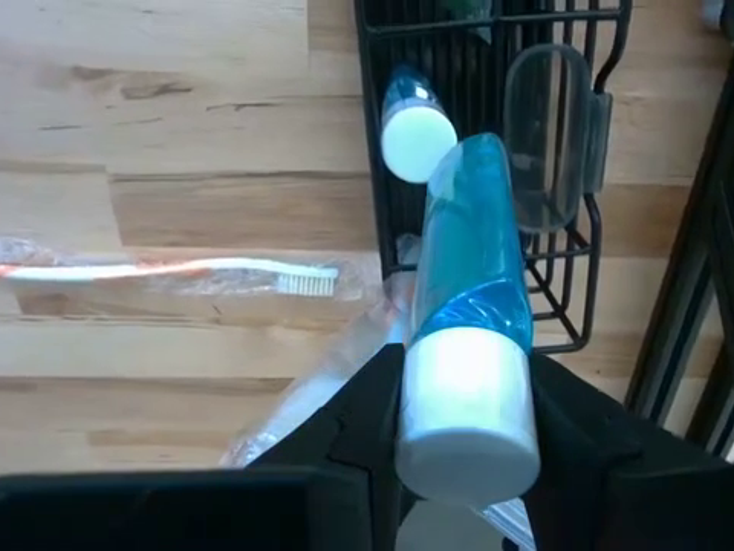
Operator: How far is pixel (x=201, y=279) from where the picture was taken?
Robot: 0.28 m from the camera.
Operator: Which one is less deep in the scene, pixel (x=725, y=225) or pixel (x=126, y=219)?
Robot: Pixel (x=725, y=225), by the look of it.
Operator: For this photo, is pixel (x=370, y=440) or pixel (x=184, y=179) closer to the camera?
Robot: Pixel (x=370, y=440).
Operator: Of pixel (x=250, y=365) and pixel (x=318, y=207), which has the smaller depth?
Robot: Pixel (x=318, y=207), by the look of it.
